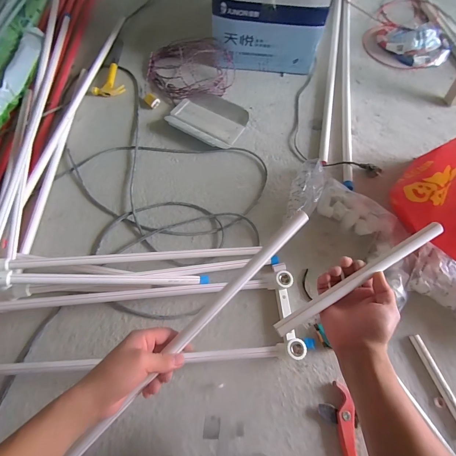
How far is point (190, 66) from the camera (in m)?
0.909
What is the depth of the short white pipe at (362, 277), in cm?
42.3
